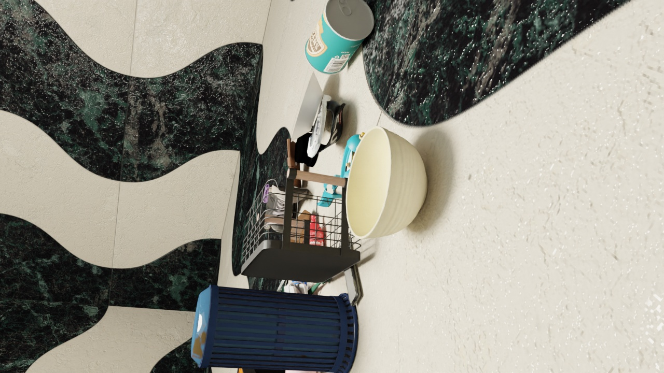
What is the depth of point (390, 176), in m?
0.603
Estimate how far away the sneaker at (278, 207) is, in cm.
123.8
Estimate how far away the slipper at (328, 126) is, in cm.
101.8
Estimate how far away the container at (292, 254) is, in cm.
83.9
